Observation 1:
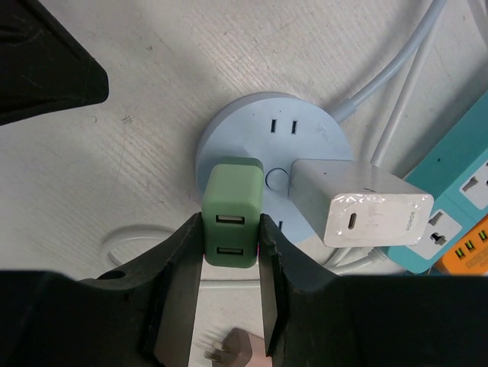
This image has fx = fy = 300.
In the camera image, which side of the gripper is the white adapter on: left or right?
right
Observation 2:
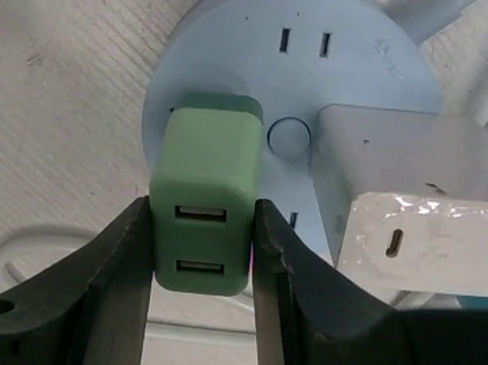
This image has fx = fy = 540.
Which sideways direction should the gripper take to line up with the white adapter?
right
